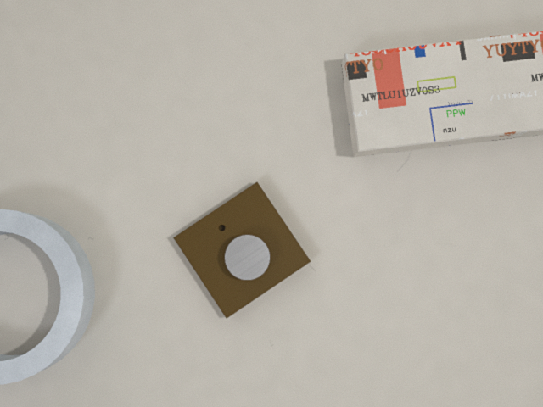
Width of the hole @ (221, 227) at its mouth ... 0.004 m
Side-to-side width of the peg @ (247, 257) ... 0.027 m
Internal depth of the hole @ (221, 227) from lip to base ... 0.004 m
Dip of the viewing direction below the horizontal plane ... 85°
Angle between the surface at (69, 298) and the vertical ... 90°
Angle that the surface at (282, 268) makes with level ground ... 0°
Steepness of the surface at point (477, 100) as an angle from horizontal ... 0°
